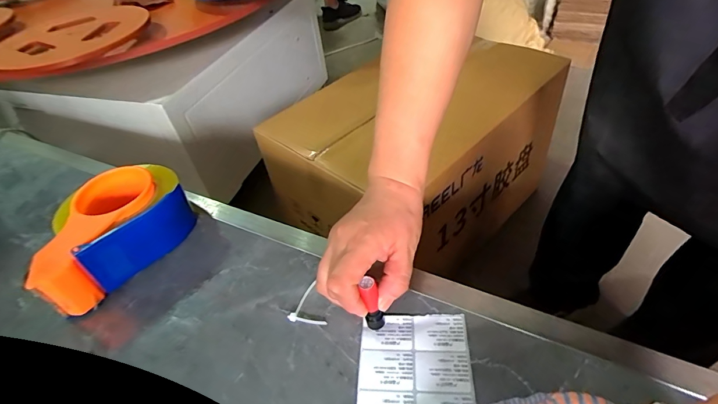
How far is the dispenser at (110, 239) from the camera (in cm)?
41.5
